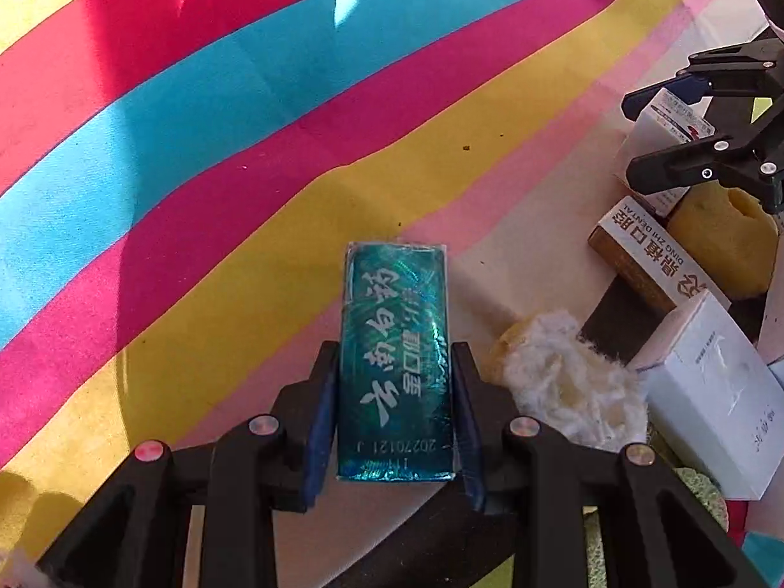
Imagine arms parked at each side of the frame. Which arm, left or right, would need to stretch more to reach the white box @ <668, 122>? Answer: Left.
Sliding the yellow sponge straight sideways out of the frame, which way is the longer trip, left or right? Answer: Left.
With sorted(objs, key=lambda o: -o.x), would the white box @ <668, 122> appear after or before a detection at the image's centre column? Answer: Before.
